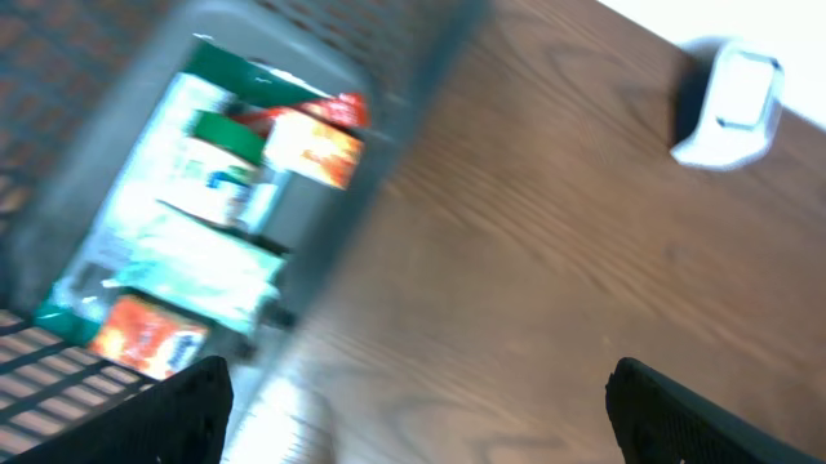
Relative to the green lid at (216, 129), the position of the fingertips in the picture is lower.
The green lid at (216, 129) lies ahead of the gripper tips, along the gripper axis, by 0.277 m.
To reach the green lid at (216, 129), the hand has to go left.
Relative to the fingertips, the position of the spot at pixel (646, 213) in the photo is higher.
